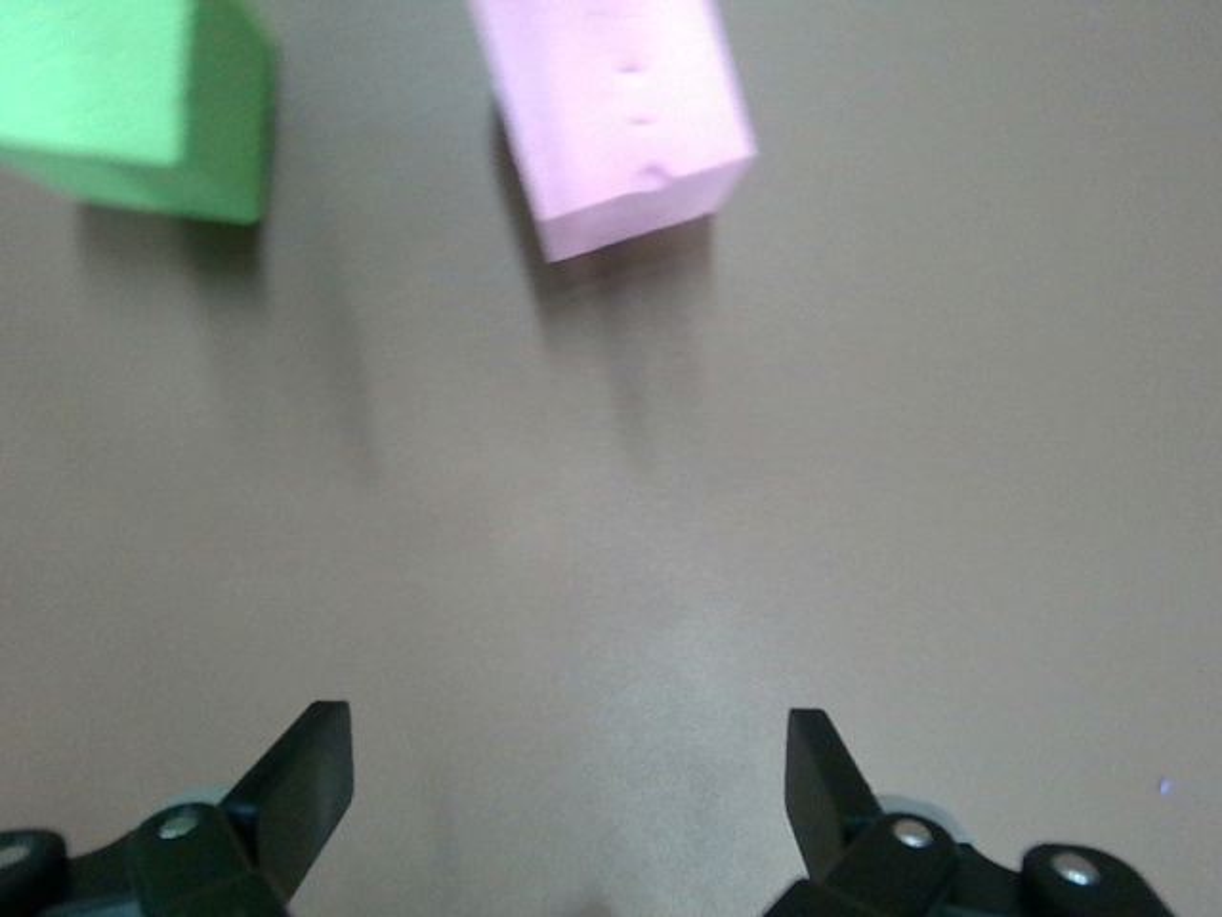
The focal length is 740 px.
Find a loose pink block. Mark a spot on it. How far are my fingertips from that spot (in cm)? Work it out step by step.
Where the fingertips would meet: at (570, 746), depth: about 16.4 cm
Loose pink block: at (611, 115), depth: about 19.5 cm
Ahead = object depth - fingertip depth = 19.5 - 16.4 = 3.1 cm
Right of the fingertips: about 0.9 cm
Down from the fingertips: about -15.5 cm
Straight-line distance = sqrt(ahead^2 + right^2 + down^2) = sqrt(3.1^2 + 0.9^2 + (-15.5)^2) = 15.8 cm
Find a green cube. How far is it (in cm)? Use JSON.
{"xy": [134, 98], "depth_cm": 18.5}
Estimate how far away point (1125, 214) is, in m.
0.27
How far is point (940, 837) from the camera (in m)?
0.10
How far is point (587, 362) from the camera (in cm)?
25.9
